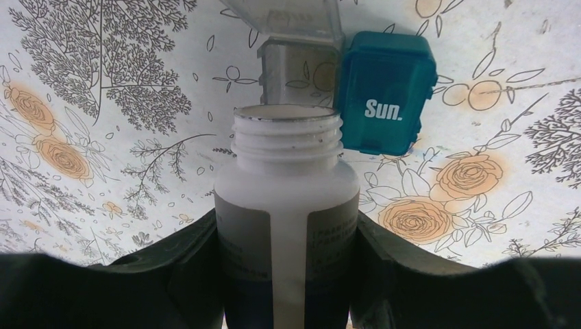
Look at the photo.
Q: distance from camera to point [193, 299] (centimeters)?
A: Roughly 8.1 centimeters from the viewpoint.
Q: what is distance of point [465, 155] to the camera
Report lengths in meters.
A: Point [465, 155] sits about 0.131 meters away.
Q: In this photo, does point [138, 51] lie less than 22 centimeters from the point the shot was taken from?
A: yes
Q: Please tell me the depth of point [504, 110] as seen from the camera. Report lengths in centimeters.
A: Estimated at 11.3 centimeters.
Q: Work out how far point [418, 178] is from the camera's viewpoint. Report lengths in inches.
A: I'd estimate 5.7 inches.
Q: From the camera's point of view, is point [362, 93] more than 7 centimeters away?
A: yes
